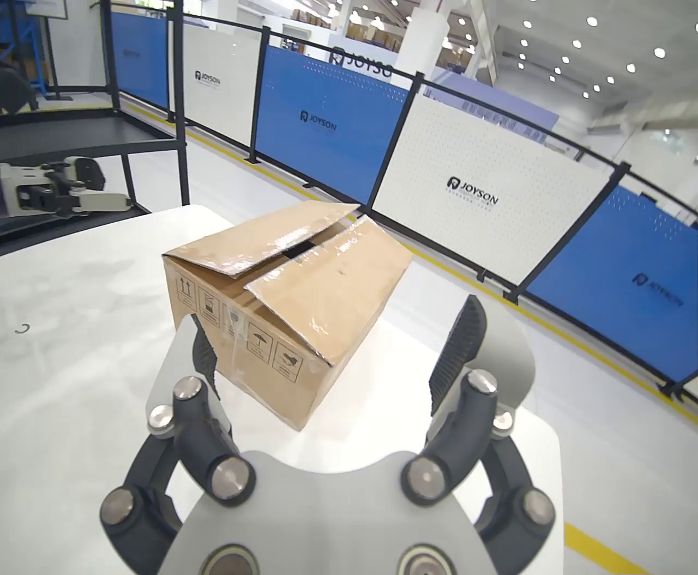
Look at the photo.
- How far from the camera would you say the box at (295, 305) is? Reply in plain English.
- The box at (295, 305) sits 0.9ft from the camera.
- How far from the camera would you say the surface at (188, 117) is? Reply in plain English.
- The surface at (188, 117) sits 9.3ft from the camera.
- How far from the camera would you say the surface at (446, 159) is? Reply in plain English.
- The surface at (446, 159) sits 6.7ft from the camera.
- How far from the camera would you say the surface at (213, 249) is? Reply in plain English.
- The surface at (213, 249) sits 1.0ft from the camera.
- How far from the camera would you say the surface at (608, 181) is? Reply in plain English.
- The surface at (608, 181) sits 5.4ft from the camera.
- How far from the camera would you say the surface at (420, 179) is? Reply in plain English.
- The surface at (420, 179) sits 7.2ft from the camera.
